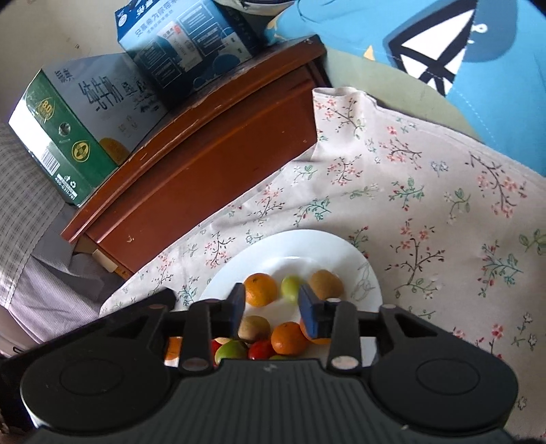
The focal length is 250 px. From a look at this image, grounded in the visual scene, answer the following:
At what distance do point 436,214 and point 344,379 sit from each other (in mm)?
217

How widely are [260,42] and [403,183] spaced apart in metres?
0.409

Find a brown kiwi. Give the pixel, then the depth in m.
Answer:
(326,284), 0.201 m

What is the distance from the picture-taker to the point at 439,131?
155mm

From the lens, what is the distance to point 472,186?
154 mm

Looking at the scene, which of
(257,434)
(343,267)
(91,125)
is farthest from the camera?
(91,125)

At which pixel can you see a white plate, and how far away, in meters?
[307, 244], 0.260 meters

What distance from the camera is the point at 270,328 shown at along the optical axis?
0.220 metres

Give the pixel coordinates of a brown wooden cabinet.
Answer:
[205,164]

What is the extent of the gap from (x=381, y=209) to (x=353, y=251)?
6.5 cm

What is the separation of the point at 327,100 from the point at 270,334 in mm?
260

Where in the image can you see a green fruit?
[291, 288]

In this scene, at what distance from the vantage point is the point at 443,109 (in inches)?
5.62

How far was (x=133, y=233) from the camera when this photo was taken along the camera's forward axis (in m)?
0.373

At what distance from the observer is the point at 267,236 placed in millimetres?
310

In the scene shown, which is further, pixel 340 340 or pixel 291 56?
pixel 291 56

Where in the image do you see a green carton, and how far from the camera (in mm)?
[68,137], 245 mm

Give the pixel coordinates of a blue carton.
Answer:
[191, 44]

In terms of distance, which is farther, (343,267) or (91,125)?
(91,125)

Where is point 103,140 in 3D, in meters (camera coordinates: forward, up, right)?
(0.275, 0.121, -0.225)

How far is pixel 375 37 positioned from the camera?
15.9 cm

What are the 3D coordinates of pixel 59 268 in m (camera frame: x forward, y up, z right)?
(0.448, -0.091, -0.501)

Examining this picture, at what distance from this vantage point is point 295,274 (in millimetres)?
253
